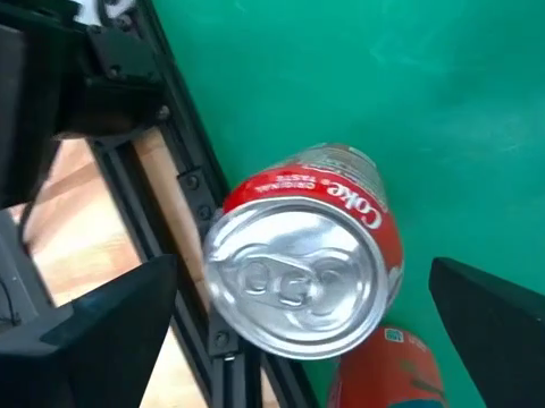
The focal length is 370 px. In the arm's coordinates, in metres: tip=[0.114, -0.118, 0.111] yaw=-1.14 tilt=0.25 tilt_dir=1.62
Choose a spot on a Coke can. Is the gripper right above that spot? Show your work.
Coke can: at (301, 272)
Where the gripper would land: (305, 271)
Offset right in the picture ≈ 0.000 m
Offset up in the picture ≈ 0.001 m
Picture right, in the arm's axes = (cos(yaw), sin(yaw)) = (cos(-1.14), sin(-1.14)) = (0.418, -0.909)
Picture up, in the arm's axes = (-sin(yaw), cos(yaw)) = (0.909, 0.418)
Move = offset right · picture right + offset up · picture up = 0.000 · (0.418, -0.909) + 0.001 · (0.909, 0.418) = (0.001, 0.000) m
New position = tip + move = (0.114, -0.118) + (0.001, 0.000) = (0.115, -0.118) m
Distance to move = √(0.001² + 0.000²) = 0.001 m
Lined up (within 0.02 m)? 0.001 < 0.02, so yes
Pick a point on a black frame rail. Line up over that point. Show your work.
Black frame rail: at (189, 194)
Where the gripper would land: (305, 271)
Offset right in the picture ≈ -0.085 m
Offset up in the picture ≈ -0.001 m
Picture right, in the arm's axes = (cos(yaw), sin(yaw)) = (cos(-1.14), sin(-1.14)) = (0.418, -0.909)
Picture up, in the arm's axes = (-sin(yaw), cos(yaw)) = (0.909, 0.418)
Move = offset right · picture right + offset up · picture up = -0.085 · (0.418, -0.909) + (-0.001) · (0.909, 0.418) = (-0.036, 0.077) m
New position = tip + move = (0.114, -0.118) + (-0.036, 0.077) = (0.078, -0.041) m
Distance to move = √((-0.036)² + 0.077²) = 0.085 m
Already lined up (within 0.02 m)? 0.085 ≥ 0.02, so no
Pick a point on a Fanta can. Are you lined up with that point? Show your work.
Fanta can: at (387, 368)
Where the gripper would land: (305, 271)
Offset right in the picture ≈ 0.033 m
Offset up in the picture ≈ -0.081 m
Picture right, in the arm's axes = (cos(yaw), sin(yaw)) = (cos(-1.14), sin(-1.14)) = (0.418, -0.909)
Picture up, in the arm's axes = (-sin(yaw), cos(yaw)) = (0.909, 0.418)
Move = offset right · picture right + offset up · picture up = 0.033 · (0.418, -0.909) + (-0.081) · (0.909, 0.418) = (-0.060, -0.064) m
New position = tip + move = (0.114, -0.118) + (-0.060, -0.064) = (0.054, -0.182) m
Distance to move = √((-0.060)² + (-0.064)²) = 0.088 m
Lined up (within 0.02 m)? 0.088 ≥ 0.02, so no
